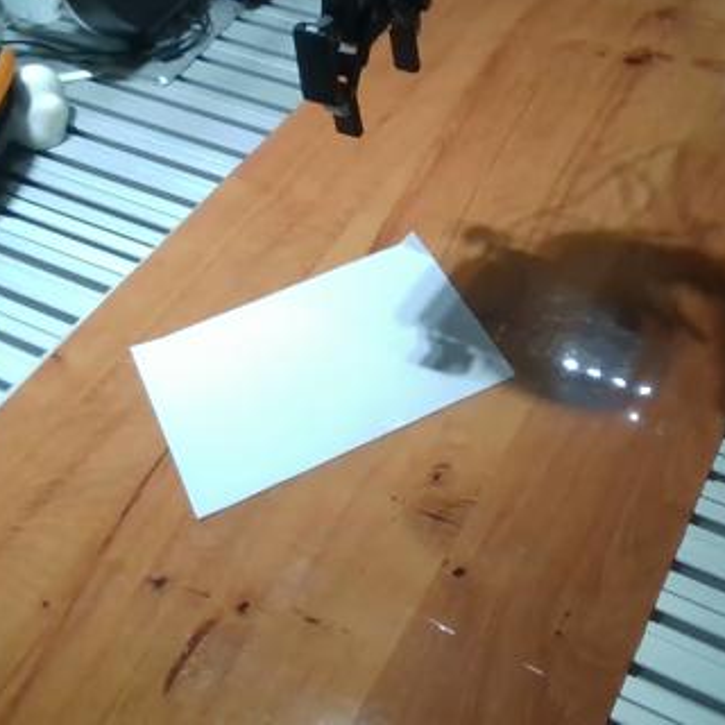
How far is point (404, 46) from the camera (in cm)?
84.8
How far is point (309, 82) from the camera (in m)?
0.758
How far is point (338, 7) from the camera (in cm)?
73.8
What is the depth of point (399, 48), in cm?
85.2
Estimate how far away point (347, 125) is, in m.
0.796
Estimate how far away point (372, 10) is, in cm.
75.7
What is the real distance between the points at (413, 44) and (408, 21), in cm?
3.2
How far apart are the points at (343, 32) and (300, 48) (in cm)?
3.4
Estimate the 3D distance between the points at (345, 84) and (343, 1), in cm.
6.2
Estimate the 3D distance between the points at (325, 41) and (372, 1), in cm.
6.4
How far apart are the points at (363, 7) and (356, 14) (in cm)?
0.9
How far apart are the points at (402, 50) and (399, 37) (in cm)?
1.3
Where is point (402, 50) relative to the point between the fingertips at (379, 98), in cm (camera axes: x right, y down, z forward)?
1.7, -4.2, 1.3
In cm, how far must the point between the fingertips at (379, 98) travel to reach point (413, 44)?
5.2
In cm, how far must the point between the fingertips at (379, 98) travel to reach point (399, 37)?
5.3
